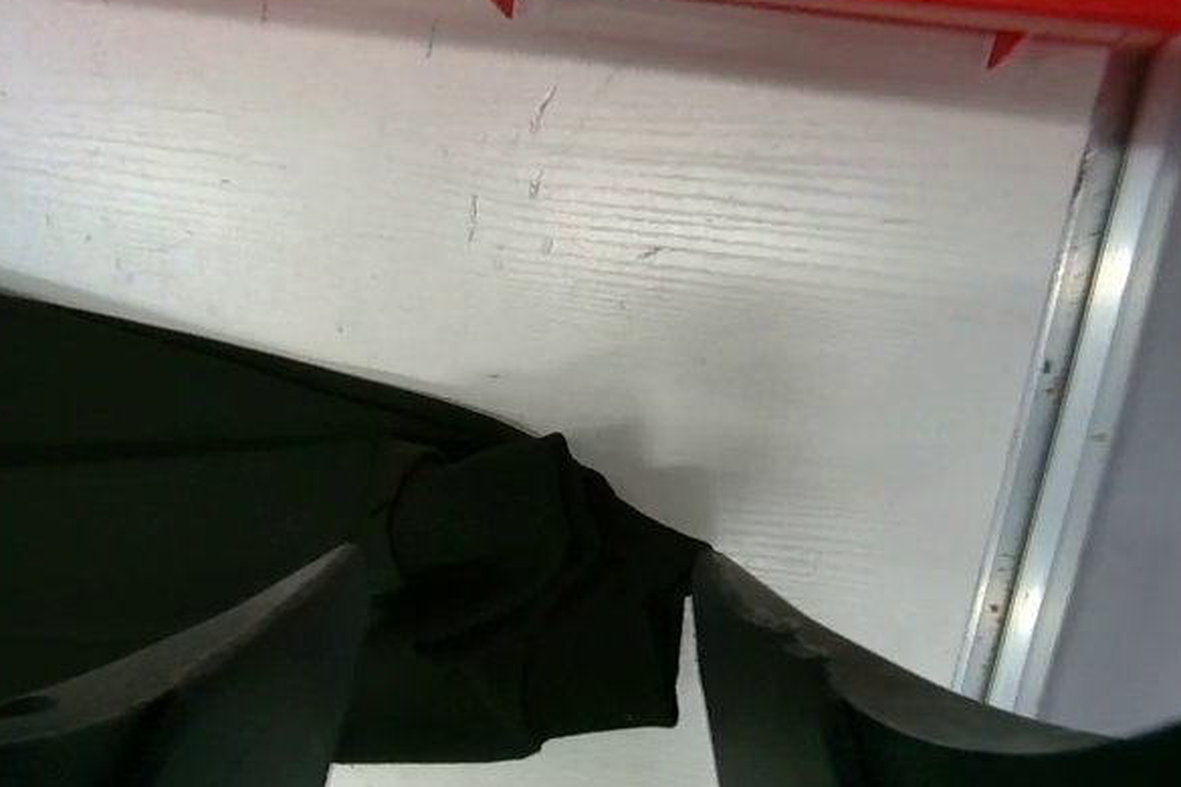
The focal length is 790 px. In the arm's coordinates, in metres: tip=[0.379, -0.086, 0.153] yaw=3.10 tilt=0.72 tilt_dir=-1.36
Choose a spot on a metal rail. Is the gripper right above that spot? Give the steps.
Metal rail: pixel (1066, 390)
Spot straight below the gripper: (626, 454)
Error right in the picture ≈ 0.141 m
Error up in the picture ≈ 0.027 m
Picture right, in the arm's axes = (cos(yaw), sin(yaw)) = (cos(3.10), sin(3.10)) = (-0.999, 0.042)
Picture up, in the arm's axes = (-sin(yaw), cos(yaw)) = (-0.042, -0.999)
Move = error right × picture right + error up × picture up = 0.141 × (-0.999, 0.042) + 0.027 × (-0.042, -0.999) = (-0.142, -0.021) m
New position = tip + move = (0.379, -0.086) + (-0.142, -0.021) = (0.237, -0.107) m
Length of the move = √((-0.142)² + (-0.021)²) = 0.144 m
Lined up (within 0.02 m)? 0.144 ≥ 0.02, so no
